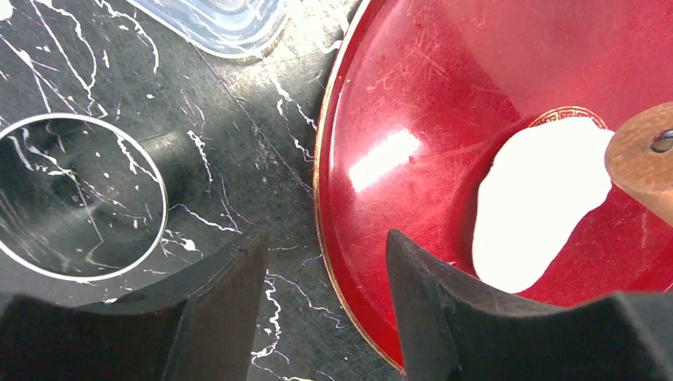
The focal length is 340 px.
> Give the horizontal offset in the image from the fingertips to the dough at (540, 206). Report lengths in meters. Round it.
Best guess: 0.12 meters right.
